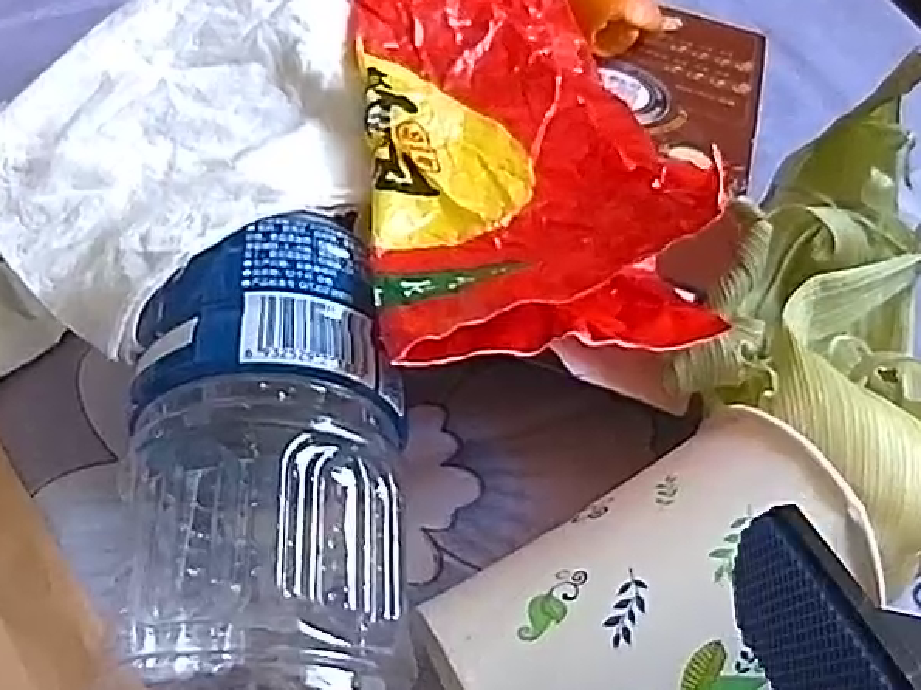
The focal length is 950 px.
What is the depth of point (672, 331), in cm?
19.2
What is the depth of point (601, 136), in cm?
24.1
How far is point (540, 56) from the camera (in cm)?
27.2
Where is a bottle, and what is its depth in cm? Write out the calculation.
Position in the image: (268, 485)
Opposite edges: (129, 496), (400, 483)
Size in pixels = sqrt((400 - 129)**2 + (496 - 483)**2) = 271 px
Actual size ~ 5.5 cm
Distance = focal length * actual size / size in pixels = 950 * 5.5 / 271 = 19.3 cm
